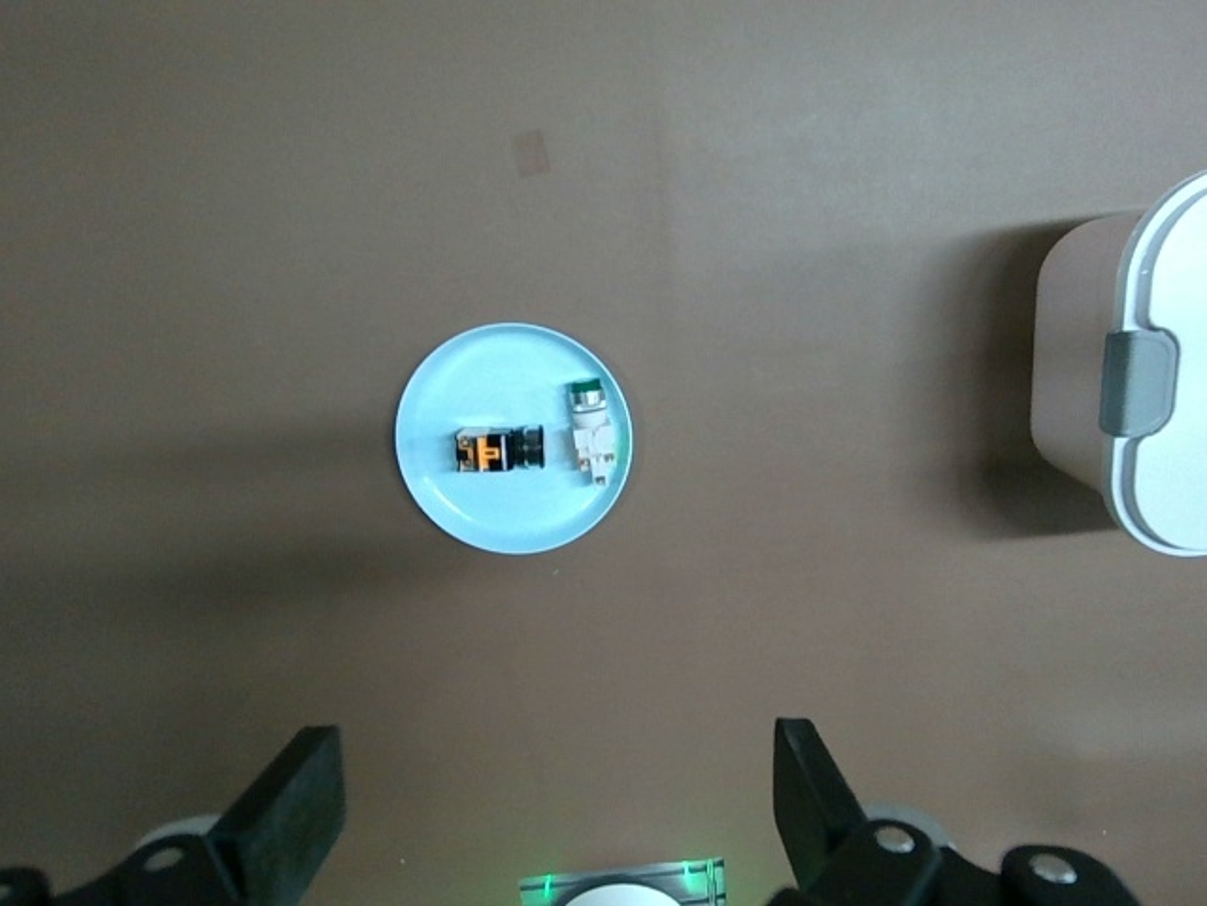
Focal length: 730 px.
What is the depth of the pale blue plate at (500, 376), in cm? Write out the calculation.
True span ≈ 18.6 cm
Edges: (396, 438), (632, 438)
Apparent span = 632 - 396 = 236 px
Distance from the camera = focal length * true span / apparent span = 730 * 18.6 / 236 = 57.5 cm
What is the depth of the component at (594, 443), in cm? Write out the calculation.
True span ≈ 7.8 cm
Edges: (586, 382), (600, 483)
Apparent span = sqrt((600 - 586)^2 + (483 - 382)^2) = 102 px
Distance from the camera = focal length * true span / apparent span = 730 * 7.8 / 102 = 55.8 cm
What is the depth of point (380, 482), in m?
0.593
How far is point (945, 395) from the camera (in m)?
0.589
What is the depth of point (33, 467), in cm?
58.0
